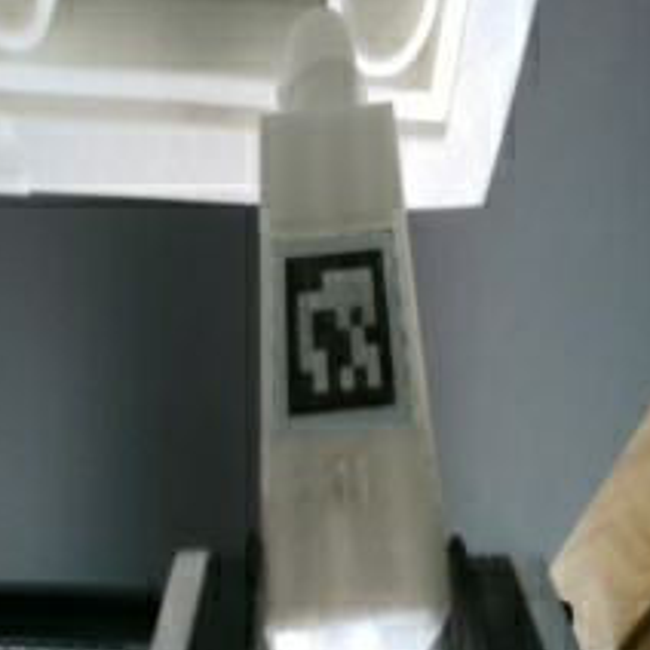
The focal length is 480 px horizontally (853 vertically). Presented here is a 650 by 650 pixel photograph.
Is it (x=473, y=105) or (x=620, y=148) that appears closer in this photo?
(x=473, y=105)

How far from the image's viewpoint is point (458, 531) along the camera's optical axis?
0.396 m

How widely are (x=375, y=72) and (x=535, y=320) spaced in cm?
15.7

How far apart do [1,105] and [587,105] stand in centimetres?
22.3

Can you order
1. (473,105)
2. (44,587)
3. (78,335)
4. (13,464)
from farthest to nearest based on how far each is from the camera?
(44,587) → (13,464) → (78,335) → (473,105)

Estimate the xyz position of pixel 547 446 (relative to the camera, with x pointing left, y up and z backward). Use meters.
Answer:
(-0.152, -0.047, -0.334)

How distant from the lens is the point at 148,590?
0.439 meters

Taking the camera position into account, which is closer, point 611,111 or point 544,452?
point 611,111

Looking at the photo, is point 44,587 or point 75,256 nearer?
point 75,256

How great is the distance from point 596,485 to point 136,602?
396mm

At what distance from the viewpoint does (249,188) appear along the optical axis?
0.593ft

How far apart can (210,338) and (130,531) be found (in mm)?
168

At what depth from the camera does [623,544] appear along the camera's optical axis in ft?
7.101

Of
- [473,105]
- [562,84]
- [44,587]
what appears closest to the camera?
[473,105]

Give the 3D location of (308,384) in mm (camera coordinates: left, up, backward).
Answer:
(3, -6, -84)

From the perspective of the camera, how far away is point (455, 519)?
15.20 inches

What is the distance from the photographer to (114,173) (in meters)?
0.175

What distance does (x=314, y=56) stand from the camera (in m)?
0.108

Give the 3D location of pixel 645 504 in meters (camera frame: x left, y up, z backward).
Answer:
(-1.322, -0.417, -2.005)

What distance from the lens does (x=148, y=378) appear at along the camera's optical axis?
0.949 feet

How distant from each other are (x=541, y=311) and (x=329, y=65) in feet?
0.654

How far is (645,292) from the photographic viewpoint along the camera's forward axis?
262mm

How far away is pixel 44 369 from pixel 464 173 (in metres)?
0.242
